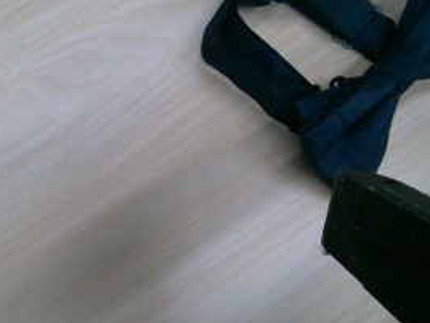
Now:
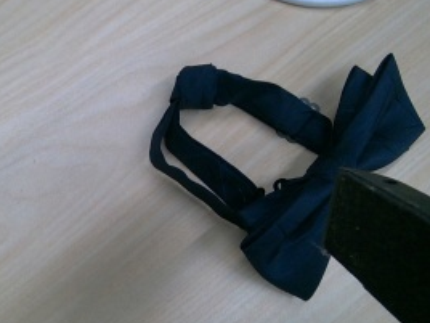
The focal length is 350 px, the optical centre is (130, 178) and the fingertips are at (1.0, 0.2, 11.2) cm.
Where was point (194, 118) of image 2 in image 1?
[249, 16]
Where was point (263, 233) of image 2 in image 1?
[321, 122]
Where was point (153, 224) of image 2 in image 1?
[201, 119]
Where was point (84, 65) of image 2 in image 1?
out of view
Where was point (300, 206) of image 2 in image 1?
[361, 98]
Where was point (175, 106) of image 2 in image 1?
out of view
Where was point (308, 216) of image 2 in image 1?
[368, 110]
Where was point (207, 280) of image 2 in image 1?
[254, 178]
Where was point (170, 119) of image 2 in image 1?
[227, 11]
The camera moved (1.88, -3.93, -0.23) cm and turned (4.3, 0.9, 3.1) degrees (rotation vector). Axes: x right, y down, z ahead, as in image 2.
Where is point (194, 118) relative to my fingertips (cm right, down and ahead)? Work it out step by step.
In image 1: (249, 16)
Lens distortion: small
With the camera's turn undone = (249, 16) rotated by (-4.3, -0.9, -3.1) degrees = (231, 42)
Disparity in y = 42 − 118 = -76 px
Pixels from centre = 42 − 178 = -136 px
Depth = (focal length × move down − pixels from centre × move ahead) ÷ disparity = (350 × (-3.93) − (-136) × (-0.23)) ÷ (-76) = (-1375.5 − 31.28) ÷ (-76) = -1406.78 ÷ (-76) = 18.5 cm
Right of the camera = (x − centre x) × depth ÷ focal length = (194 − 130) × 18.5 ÷ 350 = 3.4 cm
Down from the camera = (y − centre y) × depth ÷ focal length = (118 − 178) × 18.5 ÷ 350 = -3.2 cm
Offset = (right, down, depth) − fingertips = (3.4, -3.2, 18.5) − (1.0, 0.2, 11.2) = (2.4, -3.4, 7.3) cm
Between the fingers? no
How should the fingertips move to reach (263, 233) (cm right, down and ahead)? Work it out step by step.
In image 1: (321, 122)
Lens distortion: small
With the camera's turn undone = (321, 122) rotated by (-4.3, -0.9, -3.1) degrees = (310, 139)
Disparity in y = 139 − 233 = -94 px
Pixels from centre = 139 − 178 = -39 px
Depth = (focal length × move down − pixels from centre × move ahead) ÷ disparity = (350 × (-3.93) − (-39) × (-0.23)) ÷ (-94) = (-1375.5 − 8.97) ÷ (-94) = -1384.47 ÷ (-94) = 14.7 cm
Right of the camera = (x − centre x) × depth ÷ focal length = (263 − 130) × 14.7 ÷ 350 = 5.6 cm
Down from the camera = (y − centre y) × depth ÷ focal length = (233 − 178) × 14.7 ÷ 350 = 2.3 cm
Offset = (right, down, depth) − fingertips = (5.6, 2.3, 14.7) − (1.0, 0.2, 11.2) = (4.6, 2.1, 3.5) cm
Between the fingers? no
